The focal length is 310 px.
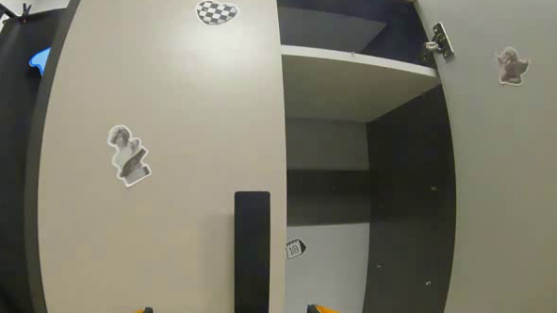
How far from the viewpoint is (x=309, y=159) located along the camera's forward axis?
59.3 cm

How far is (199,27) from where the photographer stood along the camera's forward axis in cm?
28.2

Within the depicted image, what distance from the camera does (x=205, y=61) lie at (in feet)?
0.904

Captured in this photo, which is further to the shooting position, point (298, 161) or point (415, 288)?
point (298, 161)

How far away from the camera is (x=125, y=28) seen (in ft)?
0.878

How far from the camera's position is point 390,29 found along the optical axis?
470 mm

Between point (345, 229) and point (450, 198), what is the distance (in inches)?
10.32

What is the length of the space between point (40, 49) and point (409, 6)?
5.118ft

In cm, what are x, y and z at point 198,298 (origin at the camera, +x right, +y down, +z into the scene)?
(-7.1, 14.9, 23.9)

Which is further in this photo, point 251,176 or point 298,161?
point 298,161

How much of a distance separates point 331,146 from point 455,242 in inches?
13.02

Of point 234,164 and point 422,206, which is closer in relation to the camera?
point 234,164

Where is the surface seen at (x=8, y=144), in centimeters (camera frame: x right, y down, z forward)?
(-113.2, -9.0, 87.7)

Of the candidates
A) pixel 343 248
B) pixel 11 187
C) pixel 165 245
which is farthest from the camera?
pixel 11 187

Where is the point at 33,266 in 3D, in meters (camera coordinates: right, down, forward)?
(-0.241, 0.121, 0.203)

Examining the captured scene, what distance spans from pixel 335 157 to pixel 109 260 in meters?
0.475

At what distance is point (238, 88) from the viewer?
0.908ft

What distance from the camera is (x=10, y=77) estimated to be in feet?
3.150

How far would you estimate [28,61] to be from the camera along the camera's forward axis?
100.8cm

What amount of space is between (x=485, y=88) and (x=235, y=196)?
0.329m

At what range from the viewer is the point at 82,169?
23.7 cm

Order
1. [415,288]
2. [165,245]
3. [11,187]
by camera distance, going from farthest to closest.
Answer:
[11,187] > [415,288] > [165,245]

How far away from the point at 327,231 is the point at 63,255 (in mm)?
481
